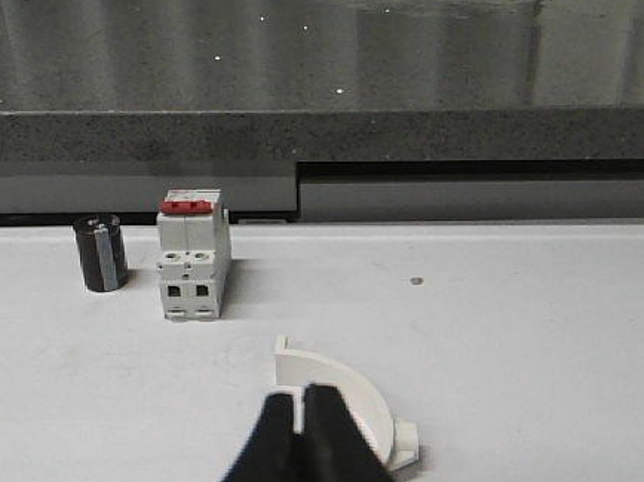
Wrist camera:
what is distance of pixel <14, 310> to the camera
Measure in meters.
About 0.475 meters
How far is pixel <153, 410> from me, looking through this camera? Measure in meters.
About 0.389 meters
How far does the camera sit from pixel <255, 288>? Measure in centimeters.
About 49.7 centimeters
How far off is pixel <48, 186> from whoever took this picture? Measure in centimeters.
About 57.2 centimeters
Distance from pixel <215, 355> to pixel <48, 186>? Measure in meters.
About 0.236 meters
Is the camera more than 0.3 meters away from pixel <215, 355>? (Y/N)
Y
